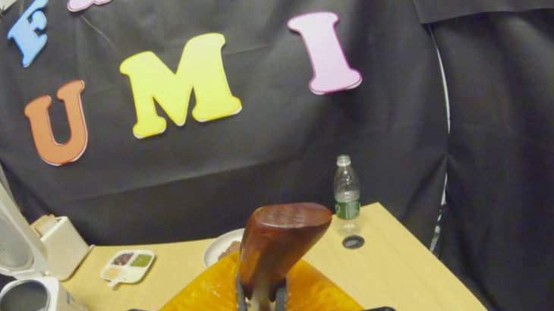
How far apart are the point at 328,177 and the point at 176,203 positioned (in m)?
0.498

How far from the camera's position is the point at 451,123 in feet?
2.475

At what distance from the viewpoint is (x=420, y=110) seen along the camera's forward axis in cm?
76.5

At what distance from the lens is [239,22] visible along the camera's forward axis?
2.182 ft

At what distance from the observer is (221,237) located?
0.606 meters

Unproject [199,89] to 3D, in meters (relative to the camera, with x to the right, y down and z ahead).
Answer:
(-0.230, -0.225, 0.682)

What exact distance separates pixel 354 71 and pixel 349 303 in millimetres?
773

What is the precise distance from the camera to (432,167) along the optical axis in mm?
814

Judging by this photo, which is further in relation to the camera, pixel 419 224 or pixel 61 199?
pixel 419 224

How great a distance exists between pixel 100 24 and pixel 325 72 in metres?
0.813

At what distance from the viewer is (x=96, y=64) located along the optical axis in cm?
59.7

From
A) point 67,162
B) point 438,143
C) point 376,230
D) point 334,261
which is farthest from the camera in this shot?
point 438,143

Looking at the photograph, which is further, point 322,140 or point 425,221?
point 425,221

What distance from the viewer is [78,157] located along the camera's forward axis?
631 millimetres

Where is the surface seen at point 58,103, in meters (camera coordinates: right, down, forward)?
(-0.756, -0.212, 0.577)

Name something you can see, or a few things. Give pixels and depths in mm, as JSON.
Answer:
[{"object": "bench", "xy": [413, 303], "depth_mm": 296}, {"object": "dark reddish-brown wooden spoon", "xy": [275, 249], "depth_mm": 78}]

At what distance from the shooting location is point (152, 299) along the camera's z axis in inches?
16.10

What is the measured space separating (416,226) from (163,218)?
3.194 feet
